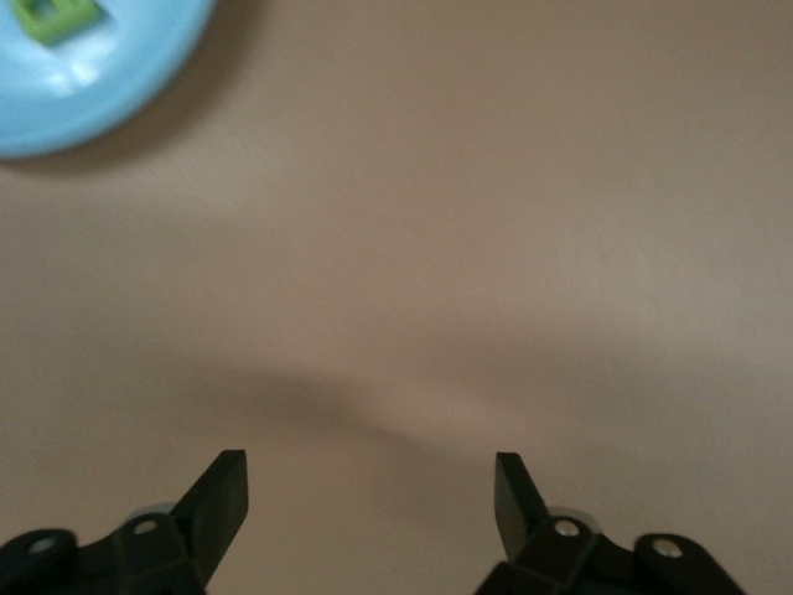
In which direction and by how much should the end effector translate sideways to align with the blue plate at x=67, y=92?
left by 13.4 centimeters

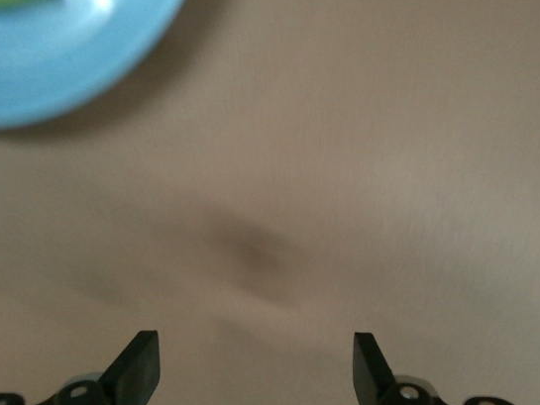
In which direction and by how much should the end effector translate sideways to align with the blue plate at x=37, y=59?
left by 9.1 centimeters

